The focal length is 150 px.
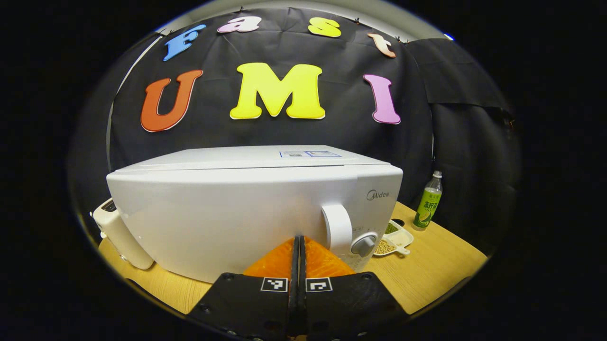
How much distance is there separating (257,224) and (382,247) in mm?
314

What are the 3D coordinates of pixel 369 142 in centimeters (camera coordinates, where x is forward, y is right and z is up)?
(57.0, 27.4, 14.2)

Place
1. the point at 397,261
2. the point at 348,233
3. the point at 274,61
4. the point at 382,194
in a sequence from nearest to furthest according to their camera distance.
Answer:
the point at 348,233
the point at 382,194
the point at 397,261
the point at 274,61

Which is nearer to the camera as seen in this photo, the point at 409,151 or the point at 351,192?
the point at 351,192

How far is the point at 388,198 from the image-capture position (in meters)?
0.147

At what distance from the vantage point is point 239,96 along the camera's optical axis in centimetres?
44.1

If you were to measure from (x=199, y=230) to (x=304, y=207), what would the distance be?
0.107 meters

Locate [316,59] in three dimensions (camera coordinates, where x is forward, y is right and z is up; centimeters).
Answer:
(47.7, 6.0, 55.4)

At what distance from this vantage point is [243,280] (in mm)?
59

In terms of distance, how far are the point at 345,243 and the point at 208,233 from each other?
0.423ft

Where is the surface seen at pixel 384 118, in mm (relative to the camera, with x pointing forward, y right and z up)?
(552, 356, 269)

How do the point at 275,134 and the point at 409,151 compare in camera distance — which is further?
the point at 409,151

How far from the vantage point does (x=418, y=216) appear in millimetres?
332

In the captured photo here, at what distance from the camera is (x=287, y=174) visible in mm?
120

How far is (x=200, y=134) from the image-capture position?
0.421 metres

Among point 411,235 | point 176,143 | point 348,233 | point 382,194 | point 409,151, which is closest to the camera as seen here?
point 348,233

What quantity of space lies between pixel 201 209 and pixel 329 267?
116 mm

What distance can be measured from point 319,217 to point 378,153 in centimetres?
56.9

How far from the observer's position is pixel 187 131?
1.310 ft

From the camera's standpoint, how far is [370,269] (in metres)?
0.229

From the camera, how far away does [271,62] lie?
0.441 m

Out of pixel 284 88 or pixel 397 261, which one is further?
pixel 284 88

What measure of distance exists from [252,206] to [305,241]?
0.191 feet
